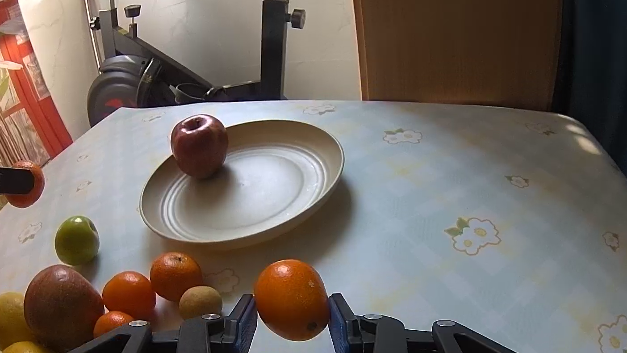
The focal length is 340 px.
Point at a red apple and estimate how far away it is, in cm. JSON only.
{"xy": [198, 153], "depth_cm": 31.0}
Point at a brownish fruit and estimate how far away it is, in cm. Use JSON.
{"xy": [62, 306], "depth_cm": 17.2}
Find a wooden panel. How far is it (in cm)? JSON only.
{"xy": [455, 1], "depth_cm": 33.8}
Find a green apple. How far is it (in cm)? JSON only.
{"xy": [76, 240], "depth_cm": 25.7}
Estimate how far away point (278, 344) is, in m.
0.196
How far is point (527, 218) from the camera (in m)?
0.232
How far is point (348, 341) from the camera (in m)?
0.100
